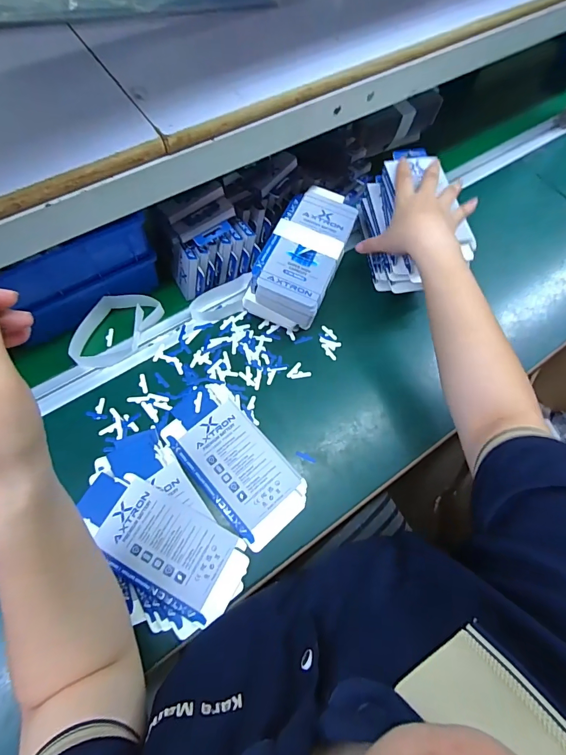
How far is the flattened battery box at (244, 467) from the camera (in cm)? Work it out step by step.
Endpoints: (171, 423), (270, 541)
Real size: about 17.9 cm
Size in the image = sqrt((270 - 171)^2 + (541 - 423)^2) = 154 px
Focal length: about 380 px
Distance = focal length * real size / size in the image = 380 * 17.9 / 154 = 44.2 cm
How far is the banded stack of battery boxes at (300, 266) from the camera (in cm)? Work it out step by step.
Endpoints: (330, 191), (270, 322)
Real size: about 19.7 cm
Size in the image = sqrt((330 - 270)^2 + (322 - 191)^2) = 144 px
Distance = focal length * real size / size in the image = 380 * 19.7 / 144 = 52.0 cm
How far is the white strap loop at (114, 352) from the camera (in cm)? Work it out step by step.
Endpoints: (141, 294), (82, 368)
Real size: about 12.1 cm
Size in the image = sqrt((141 - 82)^2 + (368 - 294)^2) = 95 px
Distance = focal length * real size / size in the image = 380 * 12.1 / 95 = 48.4 cm
